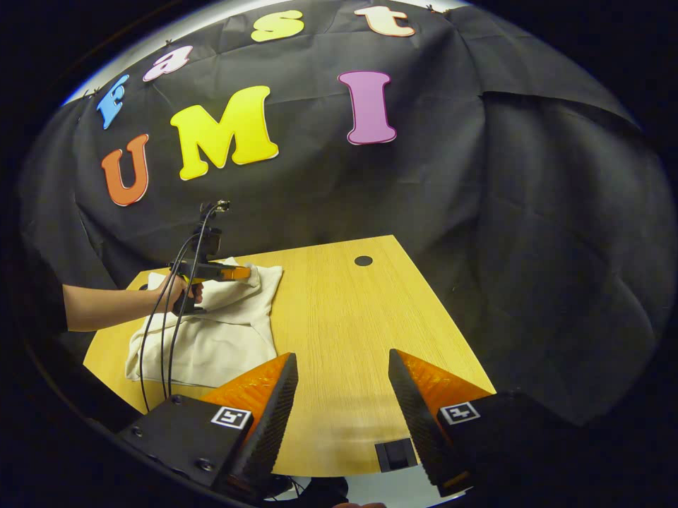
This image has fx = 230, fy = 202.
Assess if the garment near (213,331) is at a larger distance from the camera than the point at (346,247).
No.
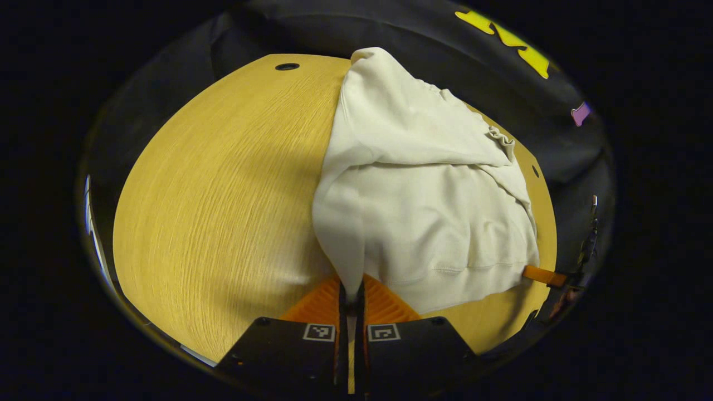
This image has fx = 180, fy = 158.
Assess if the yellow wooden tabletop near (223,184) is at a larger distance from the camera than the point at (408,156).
No.
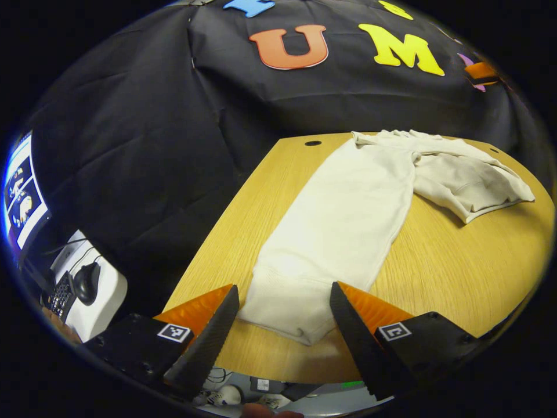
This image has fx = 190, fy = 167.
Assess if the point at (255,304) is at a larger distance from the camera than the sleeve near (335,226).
No.
